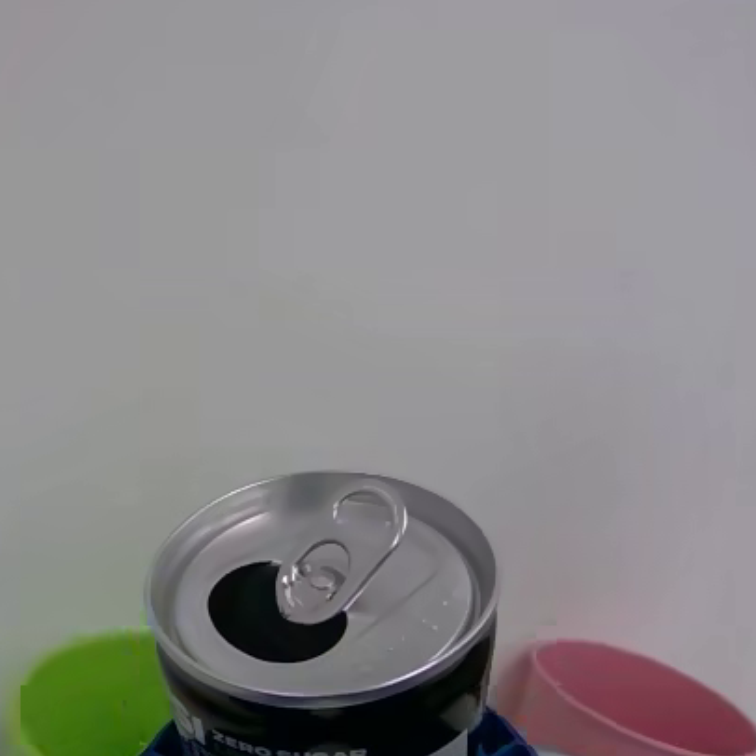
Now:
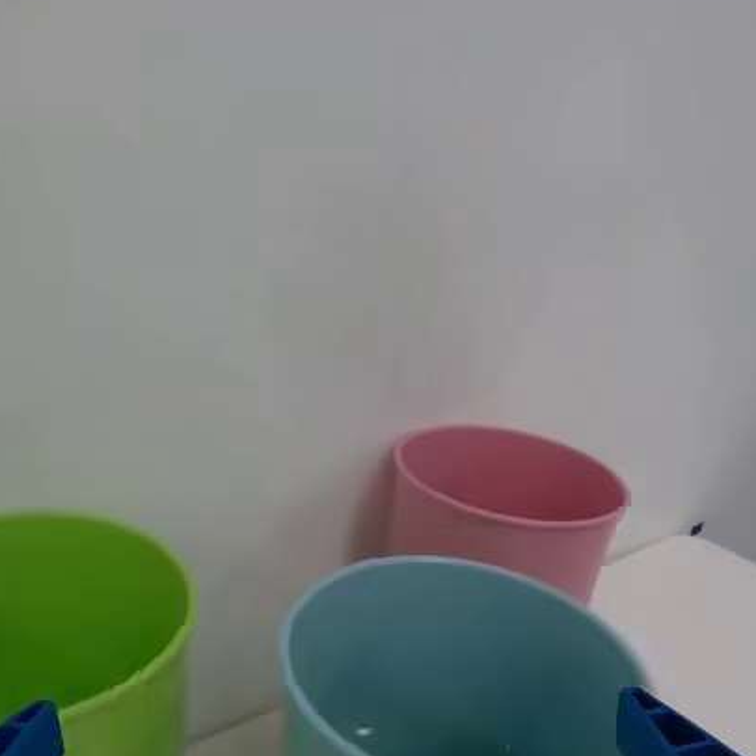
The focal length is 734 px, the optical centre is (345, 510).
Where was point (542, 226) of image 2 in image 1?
[697, 472]
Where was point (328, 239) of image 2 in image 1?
[509, 451]
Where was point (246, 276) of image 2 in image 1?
[436, 470]
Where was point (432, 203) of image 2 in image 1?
[603, 437]
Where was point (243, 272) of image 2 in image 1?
[433, 466]
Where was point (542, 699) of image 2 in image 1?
out of view
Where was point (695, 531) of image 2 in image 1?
out of view
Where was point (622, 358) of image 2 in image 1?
out of view
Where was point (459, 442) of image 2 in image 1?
[591, 655]
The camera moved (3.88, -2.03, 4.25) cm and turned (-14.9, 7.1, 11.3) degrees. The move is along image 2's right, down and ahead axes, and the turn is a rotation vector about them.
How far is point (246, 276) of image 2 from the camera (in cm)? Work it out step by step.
Match in image 1: (436, 470)
Lens distortion: small
Without the rotation = (436, 470) rotated by (14.9, -7.1, -11.3) degrees = (318, 264)
Shift in x = 318 - 246 = 72 px
Pixels from centre = 318 - 345 = -27 px
Depth = (focal length × move right - pixels from centre × move ahead) / shift = (734 × 3.88 - (-27) × 4.25) / 72 = (2847.92 - (-114.75)) / 72 = 2962.67 / 72 = 41.1 cm
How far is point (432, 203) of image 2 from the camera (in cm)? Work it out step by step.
Match in image 1: (603, 437)
Lens distortion: small
Without the rotation = (603, 437) rotated by (14.9, -7.1, -11.3) degrees = (480, 198)
Shift in x = 480 - 432 = 48 px
Pixels from centre = 480 - 345 = 135 px
Depth = (focal length × move right - pixels from centre × move ahead) / shift = (734 × 3.88 - 135 × 4.25) / 48 = (2847.92 - 573.75) / 48 = 2274.17 / 48 = 47.4 cm
